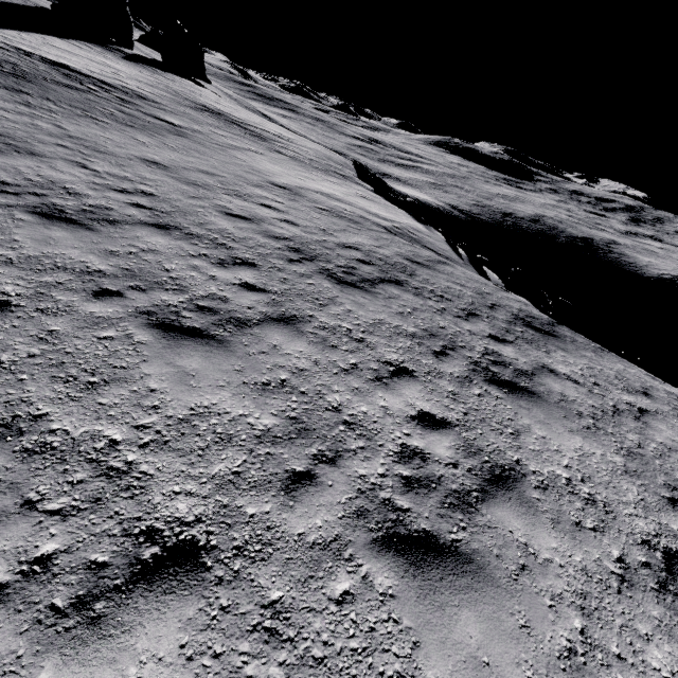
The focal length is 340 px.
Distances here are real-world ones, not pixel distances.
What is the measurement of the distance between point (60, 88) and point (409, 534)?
21.1 metres

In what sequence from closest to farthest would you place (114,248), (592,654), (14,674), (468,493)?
(14,674) → (592,654) → (468,493) → (114,248)

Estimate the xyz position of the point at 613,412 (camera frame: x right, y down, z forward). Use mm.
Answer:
(5601, 1500, 6906)

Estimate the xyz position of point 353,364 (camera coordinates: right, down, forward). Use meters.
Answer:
(0.24, 0.43, 5.58)

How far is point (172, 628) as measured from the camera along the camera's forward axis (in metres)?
2.41

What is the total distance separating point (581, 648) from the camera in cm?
311

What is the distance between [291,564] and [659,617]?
13.0 feet

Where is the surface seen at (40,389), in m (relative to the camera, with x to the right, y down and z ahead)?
(-3.16, 0.53, 3.59)

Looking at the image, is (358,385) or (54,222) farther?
(54,222)

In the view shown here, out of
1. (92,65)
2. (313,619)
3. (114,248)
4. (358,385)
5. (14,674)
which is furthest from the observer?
(92,65)

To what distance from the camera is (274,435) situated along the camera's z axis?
4.00 metres

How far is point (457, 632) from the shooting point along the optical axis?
2916 millimetres

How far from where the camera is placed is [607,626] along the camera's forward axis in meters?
3.34

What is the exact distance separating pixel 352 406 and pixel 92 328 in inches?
143

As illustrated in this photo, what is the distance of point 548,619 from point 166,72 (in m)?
49.8

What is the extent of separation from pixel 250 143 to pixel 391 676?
23.1 metres

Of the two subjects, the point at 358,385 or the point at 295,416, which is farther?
the point at 358,385

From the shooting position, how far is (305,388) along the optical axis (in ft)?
15.8

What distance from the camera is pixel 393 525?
353 centimetres

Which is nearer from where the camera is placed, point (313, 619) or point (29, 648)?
point (29, 648)

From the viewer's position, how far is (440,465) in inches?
173

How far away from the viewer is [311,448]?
401 cm

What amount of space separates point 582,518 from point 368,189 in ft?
73.0
